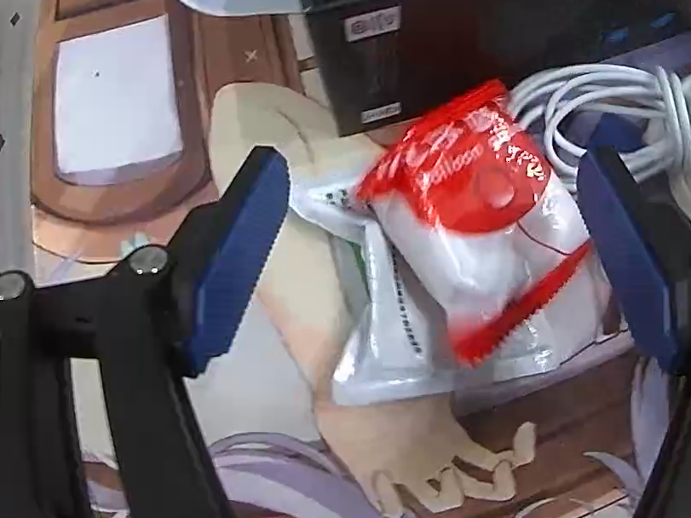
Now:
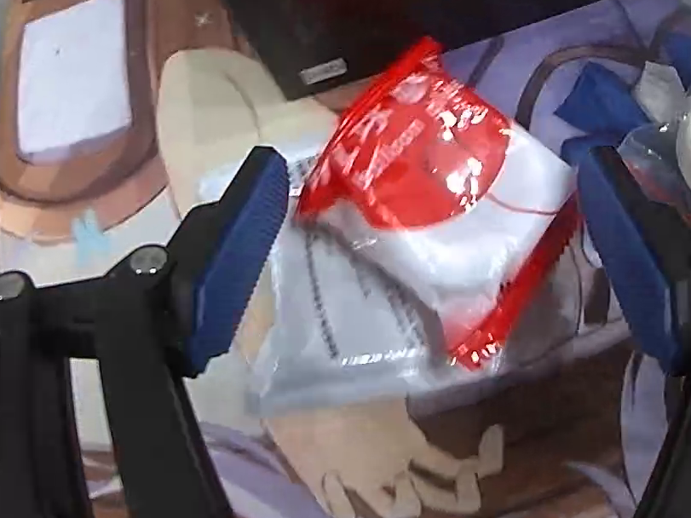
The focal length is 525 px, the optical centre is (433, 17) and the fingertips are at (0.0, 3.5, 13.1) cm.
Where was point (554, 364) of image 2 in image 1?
[577, 367]
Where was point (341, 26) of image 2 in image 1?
[408, 76]
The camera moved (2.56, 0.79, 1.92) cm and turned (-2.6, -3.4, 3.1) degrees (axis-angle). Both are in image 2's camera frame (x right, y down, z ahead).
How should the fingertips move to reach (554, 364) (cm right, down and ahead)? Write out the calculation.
Same point in image 1: (577, 367)
Lens distortion: too large to triangulate
Estimated depth ≈ 11.3 cm
Right of the camera ≈ 3.2 cm
Down from the camera ≈ 9.1 cm
From the fingertips = (right, down, depth) − fingertips = (3.2, 9.1, 11.3) − (0.0, 3.5, 13.1) = (3.2, 5.6, -1.8) cm
Is that point where the fingertips would close? no
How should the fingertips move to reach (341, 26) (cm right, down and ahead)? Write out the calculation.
Same point in image 1: (408, 76)
Lens distortion: small
With the camera's turn undone = (408, 76) rotated by (2.6, 3.4, -3.1) degrees = (442, 52)
Shift in x = 442 − 341 = 101 px
Pixels from centre = 442 − 433 = 9 px
Depth = (focal length × move right − pixels from centre × move ahead) / shift = (525 × 2.56 − 9 × 1.92) / 101 = (1344 − 17.28) / 101 = 1326.72 / 101 = 13.1 cm
Right of the camera = (x − centre x) × depth / focal length = (341 − 433) × 13.1 / 525 = -2.3 cm
Down from the camera = (y − centre y) × depth / focal length = (26 − 17) × 13.1 / 525 = 0.2 cm
From the fingertips = (right, down, depth) − fingertips = (-2.3, 0.2, 13.1) − (0.0, 3.5, 13.1) = (-2.3, -3.3, 0.0) cm
Is that point where the fingertips would close? no
